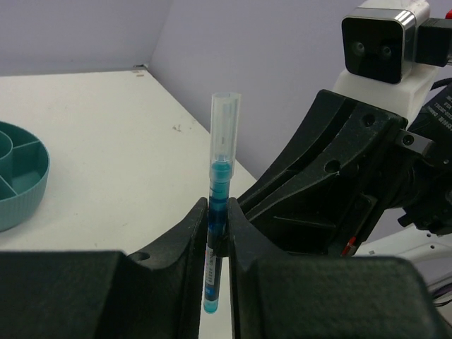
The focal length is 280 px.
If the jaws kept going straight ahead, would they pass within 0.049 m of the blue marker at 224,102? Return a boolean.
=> false
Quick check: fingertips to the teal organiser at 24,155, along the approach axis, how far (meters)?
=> about 0.207 m
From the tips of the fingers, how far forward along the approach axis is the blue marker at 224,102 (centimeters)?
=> about 1.4 cm
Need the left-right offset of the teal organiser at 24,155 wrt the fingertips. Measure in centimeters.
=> 29.4 cm left
